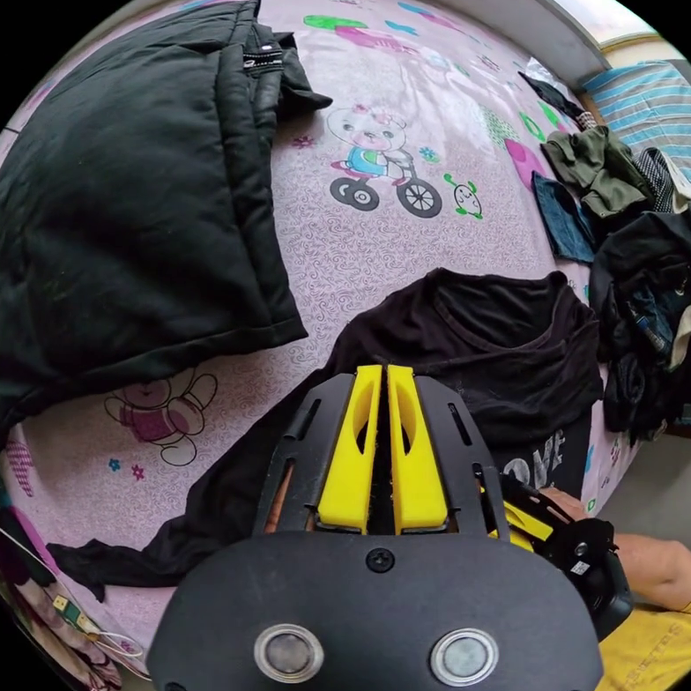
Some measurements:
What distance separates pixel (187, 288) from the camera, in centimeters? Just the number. 13.9
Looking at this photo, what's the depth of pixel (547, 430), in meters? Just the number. 0.317
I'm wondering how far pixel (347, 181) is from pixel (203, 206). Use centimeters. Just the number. 18.1
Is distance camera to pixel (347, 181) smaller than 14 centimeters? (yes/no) no
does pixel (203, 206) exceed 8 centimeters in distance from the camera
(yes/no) yes
